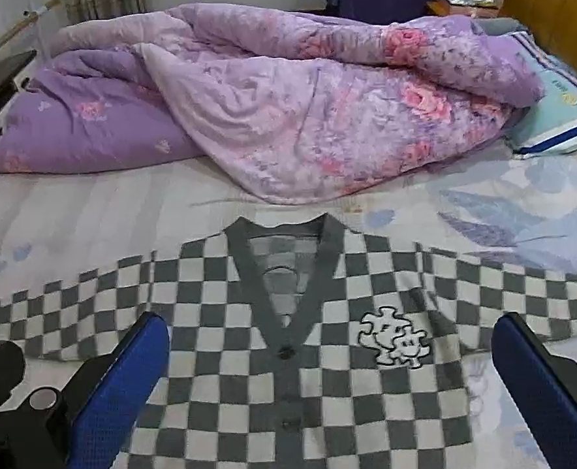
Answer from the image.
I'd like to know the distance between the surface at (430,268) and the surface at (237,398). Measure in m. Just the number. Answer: 0.421
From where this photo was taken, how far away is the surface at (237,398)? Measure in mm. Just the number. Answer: 595
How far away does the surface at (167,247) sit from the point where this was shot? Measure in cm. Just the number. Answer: 80.5
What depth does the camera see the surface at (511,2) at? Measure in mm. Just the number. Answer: 1358
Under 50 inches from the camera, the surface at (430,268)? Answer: Yep.
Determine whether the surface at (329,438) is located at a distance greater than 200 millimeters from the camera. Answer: Yep.
